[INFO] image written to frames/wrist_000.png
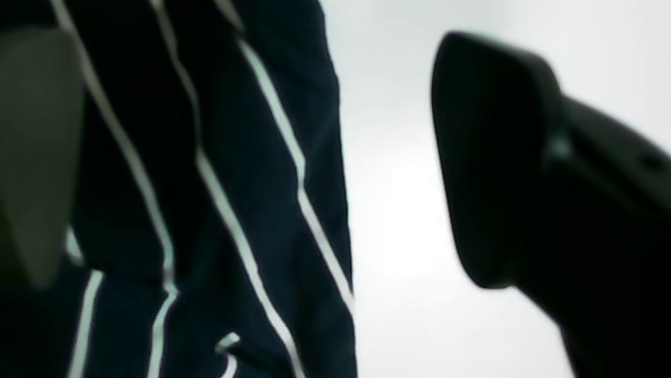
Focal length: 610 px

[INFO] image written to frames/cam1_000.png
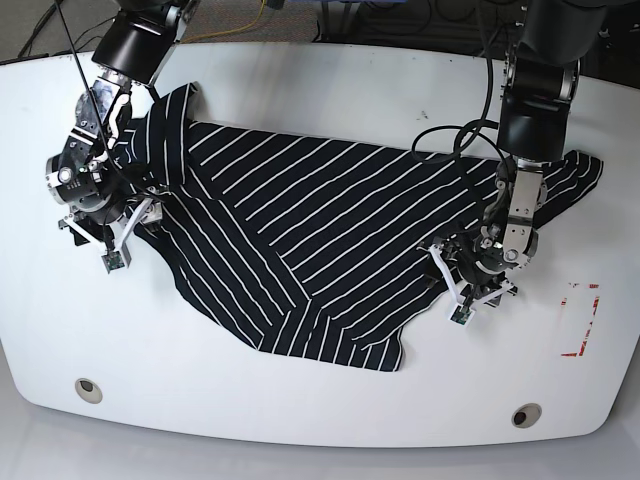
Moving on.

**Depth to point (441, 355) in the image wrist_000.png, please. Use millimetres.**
220 mm

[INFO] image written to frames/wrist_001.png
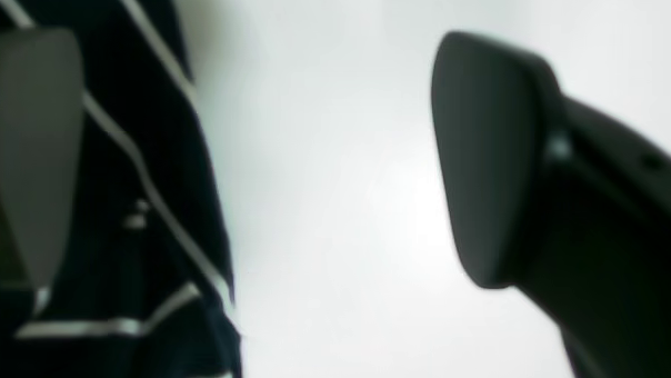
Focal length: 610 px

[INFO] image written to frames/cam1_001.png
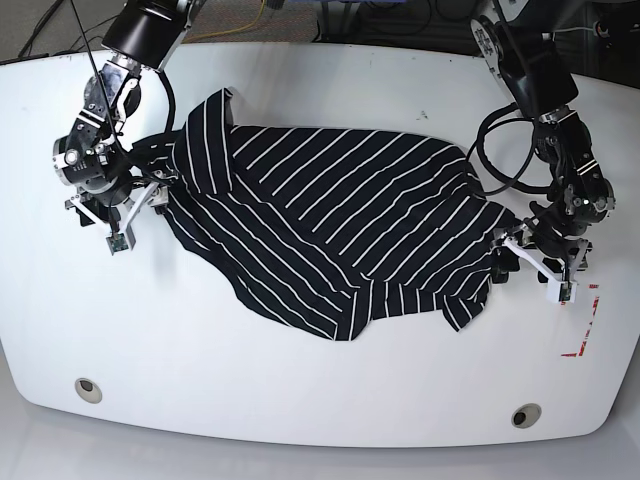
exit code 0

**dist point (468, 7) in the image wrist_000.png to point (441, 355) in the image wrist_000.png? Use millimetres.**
116 mm

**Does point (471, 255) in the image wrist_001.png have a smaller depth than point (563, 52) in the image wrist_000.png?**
yep

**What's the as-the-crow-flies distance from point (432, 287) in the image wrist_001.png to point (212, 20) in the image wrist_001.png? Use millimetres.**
104 mm

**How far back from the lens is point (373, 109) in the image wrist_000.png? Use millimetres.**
193 mm

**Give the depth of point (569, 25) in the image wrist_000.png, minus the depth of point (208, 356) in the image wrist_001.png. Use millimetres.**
60 mm

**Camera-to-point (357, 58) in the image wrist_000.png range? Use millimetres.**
188 mm

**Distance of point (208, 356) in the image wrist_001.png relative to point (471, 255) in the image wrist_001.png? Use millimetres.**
83 mm

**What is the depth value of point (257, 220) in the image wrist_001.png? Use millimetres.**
174 mm

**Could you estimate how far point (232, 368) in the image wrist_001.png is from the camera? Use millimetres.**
167 mm

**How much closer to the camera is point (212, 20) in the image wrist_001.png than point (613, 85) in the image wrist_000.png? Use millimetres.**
67 mm

